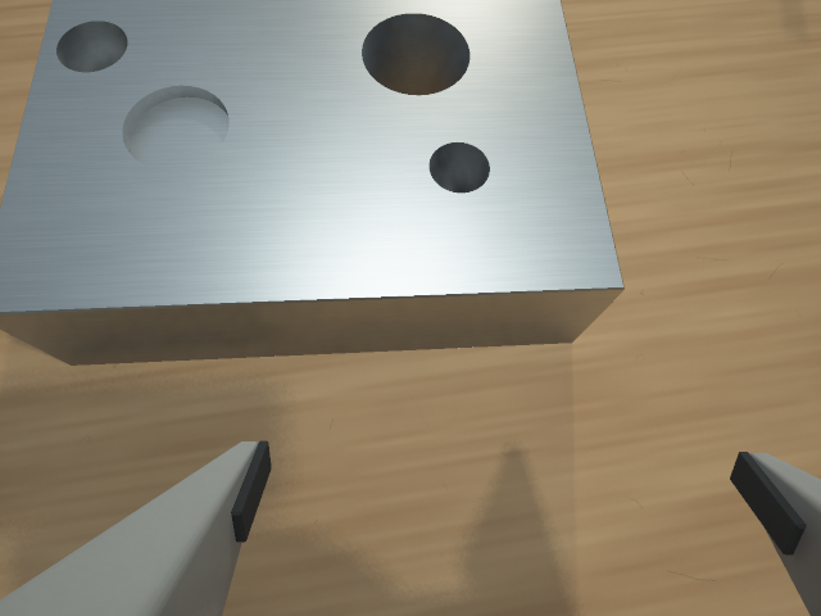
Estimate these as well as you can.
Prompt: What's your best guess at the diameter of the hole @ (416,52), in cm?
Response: 3.4

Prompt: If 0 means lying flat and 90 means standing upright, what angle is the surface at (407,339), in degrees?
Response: 90

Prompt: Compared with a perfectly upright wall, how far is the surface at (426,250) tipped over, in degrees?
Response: 90

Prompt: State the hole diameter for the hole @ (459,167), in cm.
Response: 1.7

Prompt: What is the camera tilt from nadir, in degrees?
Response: 22

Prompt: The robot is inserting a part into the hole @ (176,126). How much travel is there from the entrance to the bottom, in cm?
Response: 0.5

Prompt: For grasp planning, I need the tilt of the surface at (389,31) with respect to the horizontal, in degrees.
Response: 90

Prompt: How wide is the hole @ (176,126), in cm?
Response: 3.0

